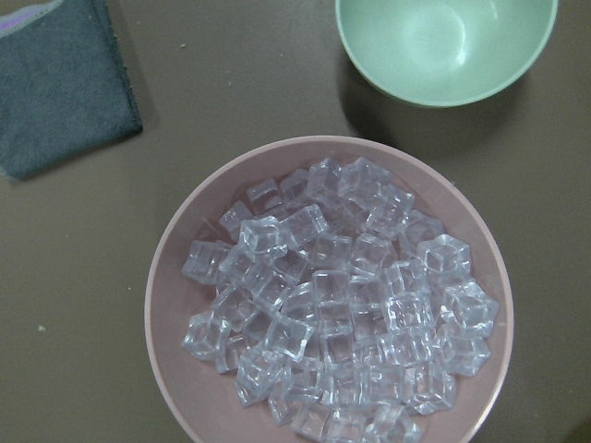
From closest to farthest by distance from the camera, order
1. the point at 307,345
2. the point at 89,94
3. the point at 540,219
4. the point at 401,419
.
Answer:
1. the point at 401,419
2. the point at 307,345
3. the point at 540,219
4. the point at 89,94

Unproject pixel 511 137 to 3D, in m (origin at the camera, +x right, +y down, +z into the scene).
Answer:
(0.157, -0.061, 0.313)

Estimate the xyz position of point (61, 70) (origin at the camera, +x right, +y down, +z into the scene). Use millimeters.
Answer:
(-189, -121, 343)

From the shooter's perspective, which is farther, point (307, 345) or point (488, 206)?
point (488, 206)

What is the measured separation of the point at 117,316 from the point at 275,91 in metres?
0.221

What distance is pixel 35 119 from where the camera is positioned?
1.125ft

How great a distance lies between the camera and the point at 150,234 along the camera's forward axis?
34.5 centimetres

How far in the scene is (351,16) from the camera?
28.7cm

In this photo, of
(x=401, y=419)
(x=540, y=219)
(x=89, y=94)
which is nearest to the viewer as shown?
(x=401, y=419)

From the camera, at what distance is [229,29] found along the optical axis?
0.338 m

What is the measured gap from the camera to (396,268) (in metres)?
0.265

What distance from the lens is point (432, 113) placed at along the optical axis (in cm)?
32.0

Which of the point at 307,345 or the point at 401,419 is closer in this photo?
the point at 401,419

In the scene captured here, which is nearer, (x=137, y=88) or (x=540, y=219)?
(x=540, y=219)

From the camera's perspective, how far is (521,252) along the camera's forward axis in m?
0.312

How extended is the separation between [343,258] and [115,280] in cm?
19.3

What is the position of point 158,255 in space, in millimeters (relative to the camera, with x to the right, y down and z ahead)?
(-78, 20, 241)

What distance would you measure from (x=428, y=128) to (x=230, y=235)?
16.8 centimetres

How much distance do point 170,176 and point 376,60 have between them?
0.597 ft

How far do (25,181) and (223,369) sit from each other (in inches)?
9.26

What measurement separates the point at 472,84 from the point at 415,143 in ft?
0.181

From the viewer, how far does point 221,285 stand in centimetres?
27.7

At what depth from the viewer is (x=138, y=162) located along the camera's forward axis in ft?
1.135
